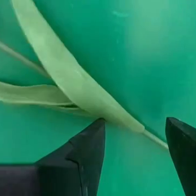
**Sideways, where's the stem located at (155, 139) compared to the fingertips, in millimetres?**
Right: 19 millimetres.

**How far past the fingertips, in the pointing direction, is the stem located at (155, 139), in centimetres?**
1.6 centimetres.

